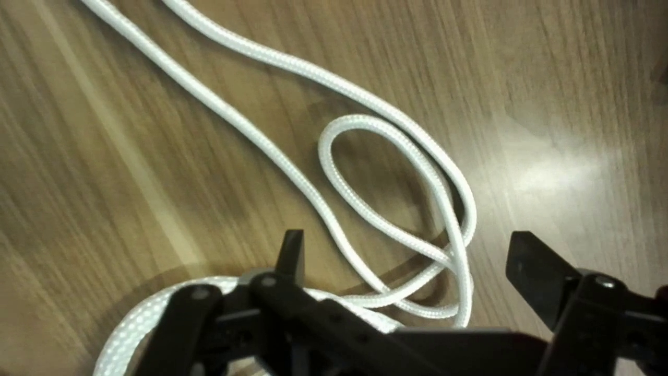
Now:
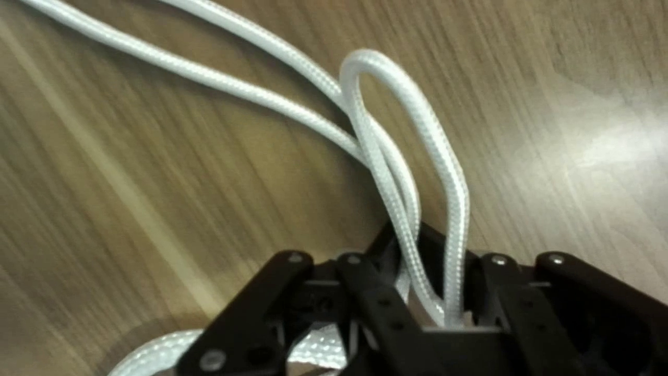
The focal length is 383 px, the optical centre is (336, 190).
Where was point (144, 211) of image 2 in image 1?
[153, 191]
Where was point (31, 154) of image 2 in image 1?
[52, 129]
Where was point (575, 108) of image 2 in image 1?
[517, 144]
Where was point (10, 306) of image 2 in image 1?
[4, 269]
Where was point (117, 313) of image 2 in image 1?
[111, 283]
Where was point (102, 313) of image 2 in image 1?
[97, 281]
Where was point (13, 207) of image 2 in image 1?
[25, 175]
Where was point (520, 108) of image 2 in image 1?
[478, 139]
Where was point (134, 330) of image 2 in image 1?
[125, 298]
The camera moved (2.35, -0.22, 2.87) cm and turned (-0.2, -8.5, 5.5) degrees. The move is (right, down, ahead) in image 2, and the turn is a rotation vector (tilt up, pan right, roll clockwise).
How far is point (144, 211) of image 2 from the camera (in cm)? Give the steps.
Match in image 1: (153, 191)
Lens distortion: small
Without the rotation = (153, 191) rotated by (0.2, 8.5, -5.5) degrees = (219, 204)
Disparity in x = 219 - 144 = 75 px
Pixels from centre = 219 - 336 = -117 px
Depth = (focal length · move right - pixels from centre · move ahead) / disparity = (383 · 2.35 - (-117) · 2.87) / 75 = (900.05 - (-335.79)) / 75 = 1235.84 / 75 = 16.5 cm
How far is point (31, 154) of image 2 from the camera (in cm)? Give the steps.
Match in image 1: (52, 129)
Lens distortion: small
Without the rotation = (52, 129) rotated by (0.2, 8.5, -5.5) degrees = (128, 156)
Disparity in x = 128 - 31 = 97 px
Pixels from centre = 128 - 336 = -208 px
Depth = (focal length · move right - pixels from centre · move ahead) / disparity = (383 · 2.35 - (-208) · 2.87) / 97 = (900.05 - (-596.96)) / 97 = 1497.01 / 97 = 15.4 cm
